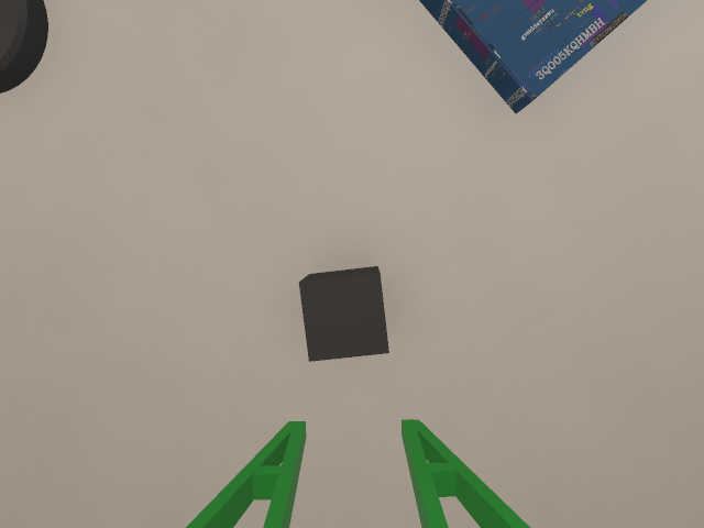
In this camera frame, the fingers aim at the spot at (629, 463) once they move down.
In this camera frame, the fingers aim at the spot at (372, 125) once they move up.
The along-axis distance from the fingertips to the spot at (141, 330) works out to 6.4 inches.
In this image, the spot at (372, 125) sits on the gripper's right.
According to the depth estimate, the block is 9.2 inches from the camera.
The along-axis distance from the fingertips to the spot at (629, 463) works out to 5.8 inches.
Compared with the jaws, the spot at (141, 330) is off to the left.
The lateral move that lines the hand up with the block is 0.2 inches to the left.
